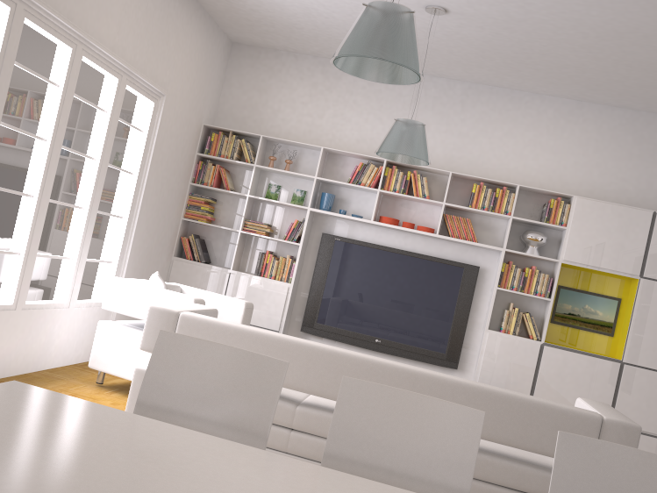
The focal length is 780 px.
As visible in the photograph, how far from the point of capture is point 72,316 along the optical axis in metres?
6.24

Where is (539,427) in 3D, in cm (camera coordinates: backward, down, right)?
(-394, 90, 105)

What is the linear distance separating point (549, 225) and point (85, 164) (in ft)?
14.5

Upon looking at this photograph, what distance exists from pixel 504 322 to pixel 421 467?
5.45m

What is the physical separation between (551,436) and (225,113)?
227 inches

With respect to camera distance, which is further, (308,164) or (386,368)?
(308,164)

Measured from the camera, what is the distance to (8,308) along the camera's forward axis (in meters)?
5.28

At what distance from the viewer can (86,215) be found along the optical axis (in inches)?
241

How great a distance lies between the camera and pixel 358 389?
2.60 metres

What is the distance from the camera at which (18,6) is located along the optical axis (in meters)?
4.65

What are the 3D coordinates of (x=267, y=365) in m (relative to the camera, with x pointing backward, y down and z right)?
(-2.65, 0.41, -0.21)

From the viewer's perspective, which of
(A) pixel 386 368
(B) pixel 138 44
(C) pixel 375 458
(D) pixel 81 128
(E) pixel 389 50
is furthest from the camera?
(B) pixel 138 44

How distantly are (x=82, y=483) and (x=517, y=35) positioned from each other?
19.2 feet

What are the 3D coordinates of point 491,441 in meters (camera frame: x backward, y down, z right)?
(-3.99, 0.99, 0.82)

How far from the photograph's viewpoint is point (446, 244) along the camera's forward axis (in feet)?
26.7

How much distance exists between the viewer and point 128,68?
20.4ft

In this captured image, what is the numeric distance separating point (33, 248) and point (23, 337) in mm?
668

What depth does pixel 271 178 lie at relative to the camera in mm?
8445

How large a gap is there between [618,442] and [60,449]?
2.97 m

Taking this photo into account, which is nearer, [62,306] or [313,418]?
[313,418]

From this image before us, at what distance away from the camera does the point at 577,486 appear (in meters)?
2.45

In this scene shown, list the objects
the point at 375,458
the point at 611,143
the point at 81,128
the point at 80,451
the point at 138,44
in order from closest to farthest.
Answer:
the point at 80,451, the point at 375,458, the point at 81,128, the point at 138,44, the point at 611,143

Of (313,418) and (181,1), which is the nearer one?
(313,418)
